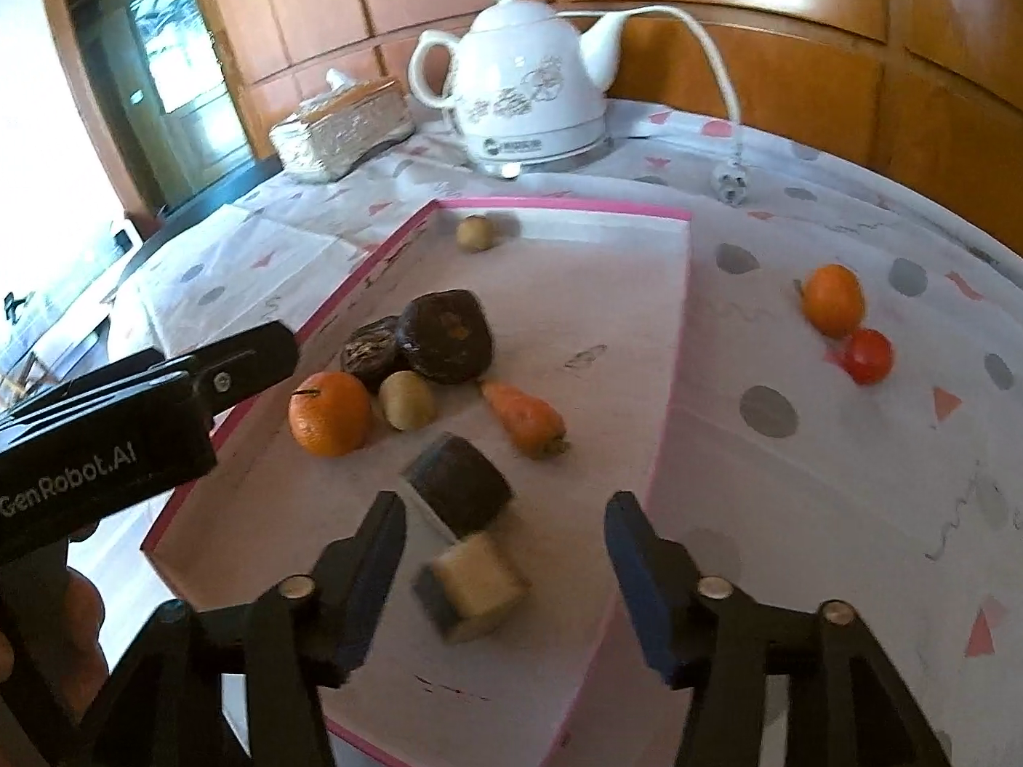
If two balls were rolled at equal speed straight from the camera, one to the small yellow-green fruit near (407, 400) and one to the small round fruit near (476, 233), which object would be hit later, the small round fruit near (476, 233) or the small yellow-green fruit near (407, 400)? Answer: The small round fruit
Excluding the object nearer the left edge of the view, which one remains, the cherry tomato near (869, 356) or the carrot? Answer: The cherry tomato
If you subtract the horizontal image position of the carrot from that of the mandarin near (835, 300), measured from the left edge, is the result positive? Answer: Yes
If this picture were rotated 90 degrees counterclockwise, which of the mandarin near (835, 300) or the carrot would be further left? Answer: The mandarin
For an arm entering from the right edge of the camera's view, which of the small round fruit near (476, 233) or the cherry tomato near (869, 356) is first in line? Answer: The cherry tomato
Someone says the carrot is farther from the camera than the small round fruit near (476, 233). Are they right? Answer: No
